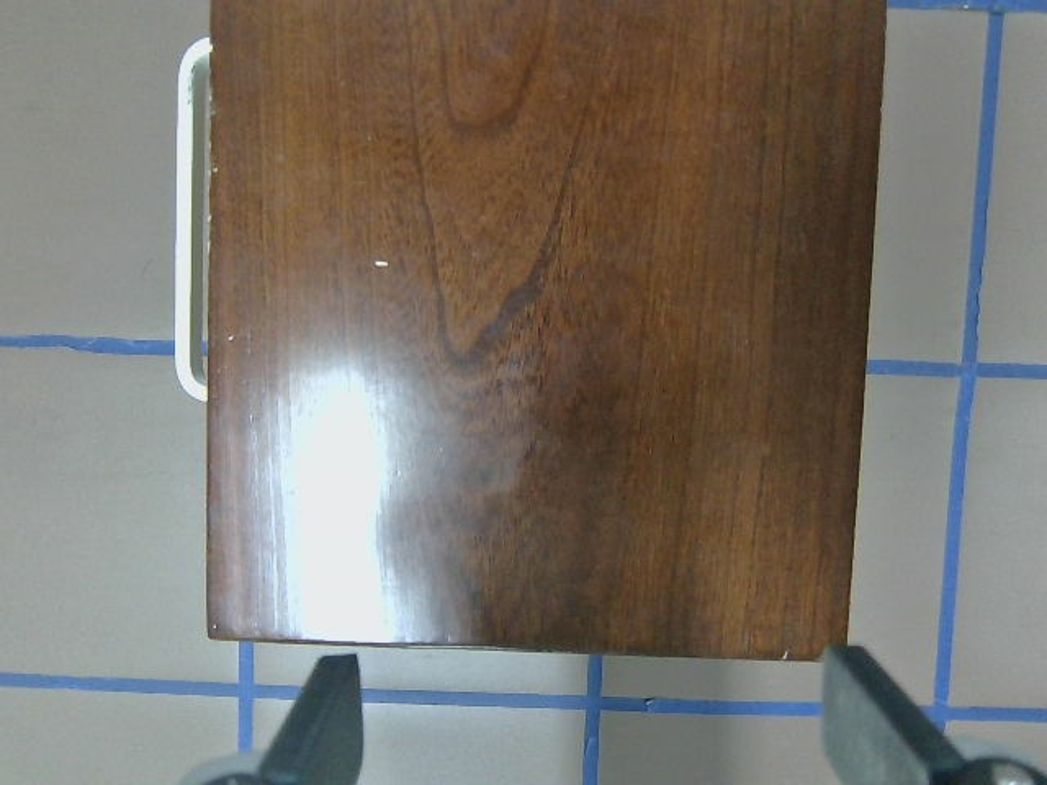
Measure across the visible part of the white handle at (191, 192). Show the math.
Actual span ~ 16.6 cm
Opposite edges: (190, 394), (193, 44)
Span in pixels = sqrt((193 - 190)**2 + (394 - 44)**2) = 350 px
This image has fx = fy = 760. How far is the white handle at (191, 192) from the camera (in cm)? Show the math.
Distance = focal length * actual span / span in pixels = 760 * 16.6 / 350 = 36.0 cm
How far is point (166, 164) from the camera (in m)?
0.503
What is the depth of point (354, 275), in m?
0.294
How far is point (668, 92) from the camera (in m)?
0.289
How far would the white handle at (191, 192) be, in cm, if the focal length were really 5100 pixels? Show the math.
Distance = focal length * actual span / span in pixels = 5100 * 16.6 / 350 = 241.9 cm
